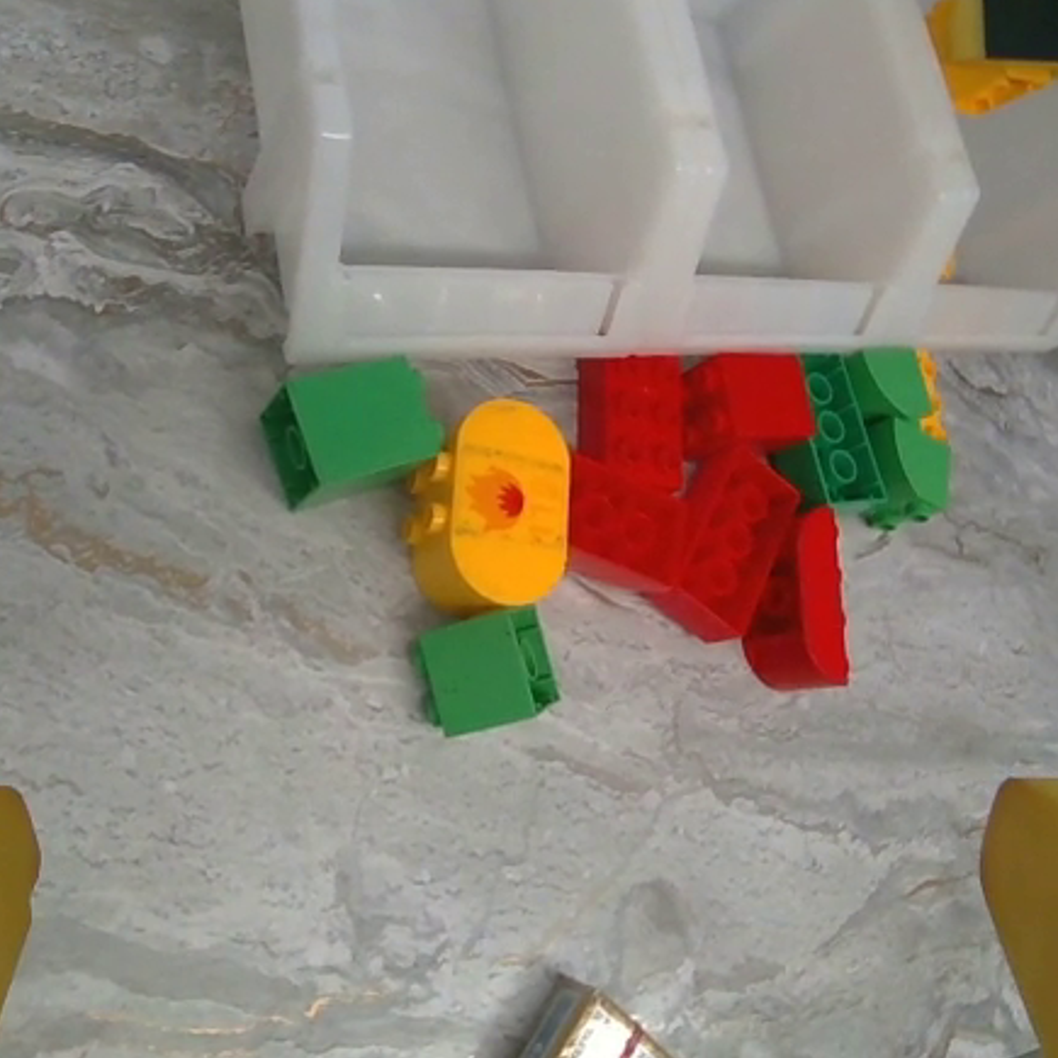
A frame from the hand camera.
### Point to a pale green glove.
I don't see any pale green glove in this image.

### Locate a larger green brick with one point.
<349, 426>

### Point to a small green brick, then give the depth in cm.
<485, 672>, 27 centimetres

